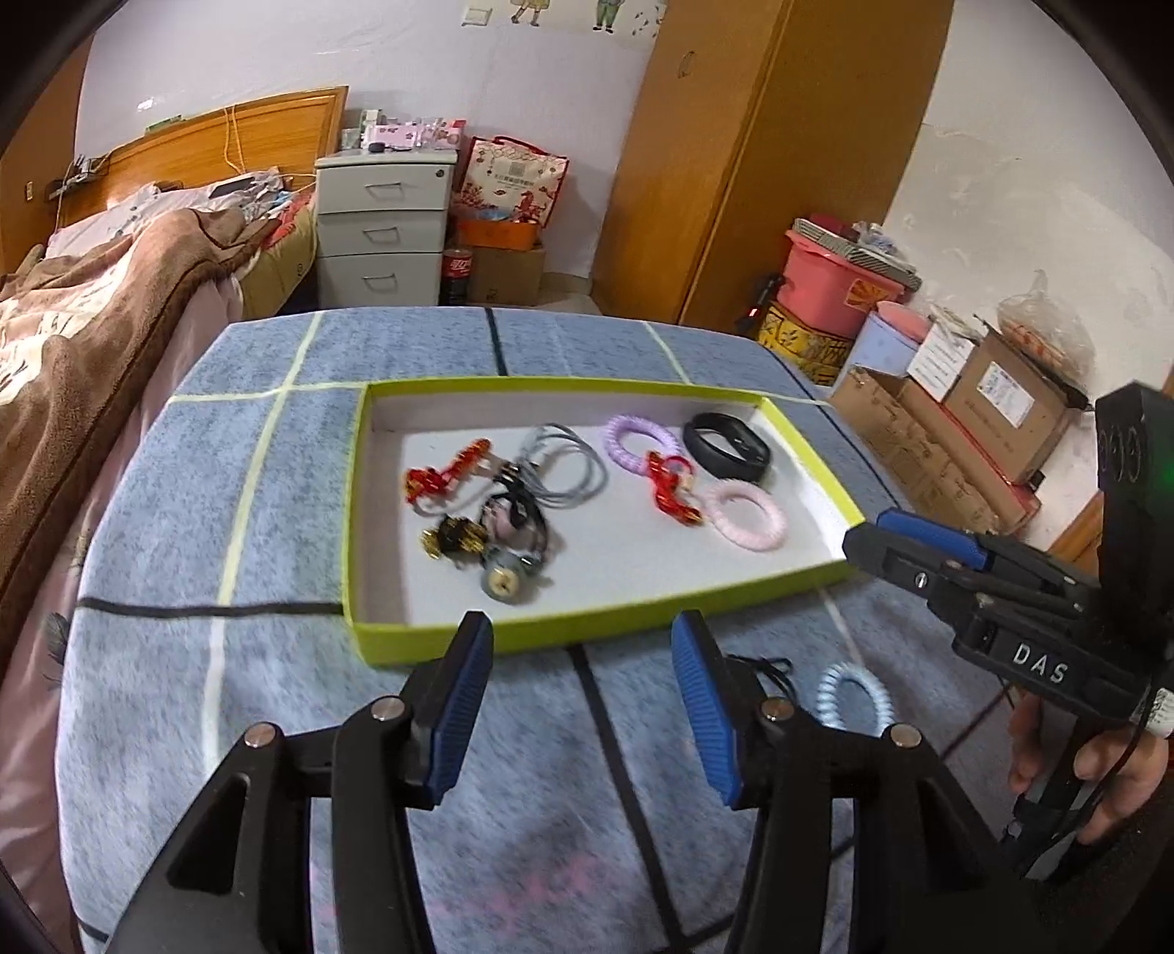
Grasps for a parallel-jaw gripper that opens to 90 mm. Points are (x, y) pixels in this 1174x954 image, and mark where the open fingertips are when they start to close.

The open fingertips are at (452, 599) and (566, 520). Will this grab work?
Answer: Yes

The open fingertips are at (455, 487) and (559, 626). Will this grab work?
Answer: No

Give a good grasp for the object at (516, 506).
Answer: [[459, 485], [566, 595]]

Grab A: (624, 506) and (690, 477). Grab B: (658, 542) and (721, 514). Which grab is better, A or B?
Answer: A

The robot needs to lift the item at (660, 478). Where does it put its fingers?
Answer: [[642, 511], [689, 486]]

